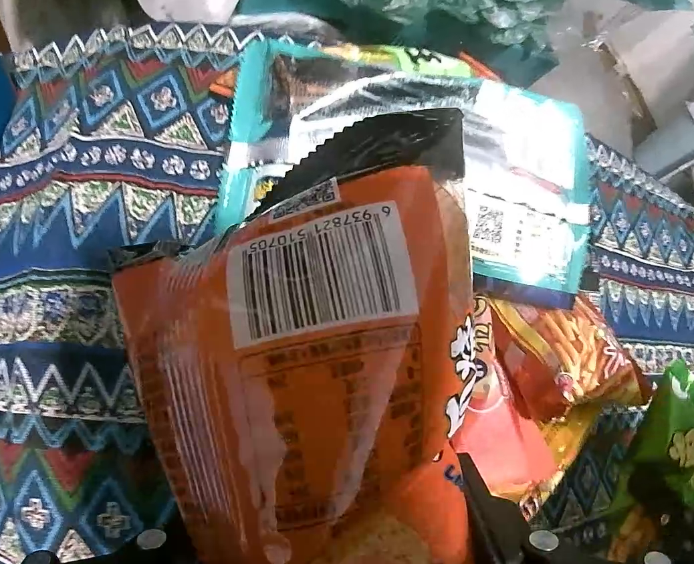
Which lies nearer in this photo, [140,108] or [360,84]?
[360,84]

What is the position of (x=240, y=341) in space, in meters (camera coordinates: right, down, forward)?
(-0.018, 0.010, 0.068)

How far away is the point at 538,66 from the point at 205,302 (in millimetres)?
483

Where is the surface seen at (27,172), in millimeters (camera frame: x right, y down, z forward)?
(-172, -69, 168)

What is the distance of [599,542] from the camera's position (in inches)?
7.83

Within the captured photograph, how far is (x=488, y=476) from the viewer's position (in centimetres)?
16.5

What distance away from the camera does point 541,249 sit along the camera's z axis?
0.531ft

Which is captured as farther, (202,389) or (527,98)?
(527,98)

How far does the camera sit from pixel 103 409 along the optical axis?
0.14 metres

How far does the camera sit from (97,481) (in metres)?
0.13

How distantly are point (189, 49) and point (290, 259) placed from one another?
0.21 meters

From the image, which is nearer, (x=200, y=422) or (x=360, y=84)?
(x=200, y=422)

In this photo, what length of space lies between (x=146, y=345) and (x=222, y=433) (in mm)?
24

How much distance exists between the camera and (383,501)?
0.07 meters

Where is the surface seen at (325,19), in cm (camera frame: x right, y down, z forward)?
(-1.8, -24.2, 31.9)

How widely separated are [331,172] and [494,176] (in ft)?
0.32

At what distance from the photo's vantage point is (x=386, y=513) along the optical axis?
0.07 metres

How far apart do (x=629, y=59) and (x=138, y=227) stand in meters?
1.88

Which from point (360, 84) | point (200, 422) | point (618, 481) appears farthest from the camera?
point (618, 481)

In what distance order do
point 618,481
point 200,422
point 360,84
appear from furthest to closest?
point 618,481, point 360,84, point 200,422

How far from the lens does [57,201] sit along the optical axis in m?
0.16

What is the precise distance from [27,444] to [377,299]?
0.16m

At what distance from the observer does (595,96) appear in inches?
44.40
